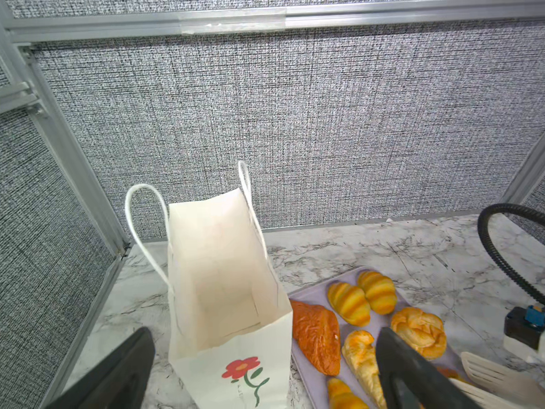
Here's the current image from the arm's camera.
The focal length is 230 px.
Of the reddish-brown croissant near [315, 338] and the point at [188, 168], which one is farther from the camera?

The point at [188, 168].

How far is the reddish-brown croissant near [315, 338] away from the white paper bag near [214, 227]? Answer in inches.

10.0 inches.

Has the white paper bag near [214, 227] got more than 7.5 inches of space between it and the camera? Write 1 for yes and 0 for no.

1

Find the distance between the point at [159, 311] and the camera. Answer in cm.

48.2 centimeters.

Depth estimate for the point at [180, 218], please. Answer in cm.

33.6 centimeters.

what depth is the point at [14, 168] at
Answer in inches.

15.5 inches.

